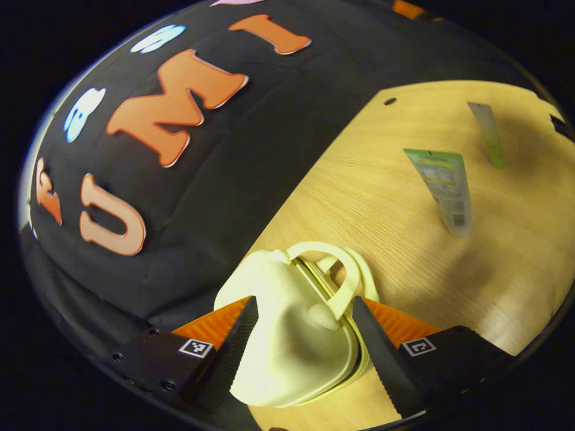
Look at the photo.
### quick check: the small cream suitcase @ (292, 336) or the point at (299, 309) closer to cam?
Going with the small cream suitcase @ (292, 336).

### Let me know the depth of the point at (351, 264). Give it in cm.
22.2 cm or so.

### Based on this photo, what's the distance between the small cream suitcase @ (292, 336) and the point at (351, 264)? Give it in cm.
I'd say 12.1 cm.

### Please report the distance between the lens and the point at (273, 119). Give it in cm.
54.8 cm.

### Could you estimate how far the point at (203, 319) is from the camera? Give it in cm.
Close to 9.4 cm.

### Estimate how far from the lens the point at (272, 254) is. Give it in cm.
That's 28.0 cm.

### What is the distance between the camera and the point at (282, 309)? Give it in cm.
The camera is 19.0 cm from the point at (282, 309).

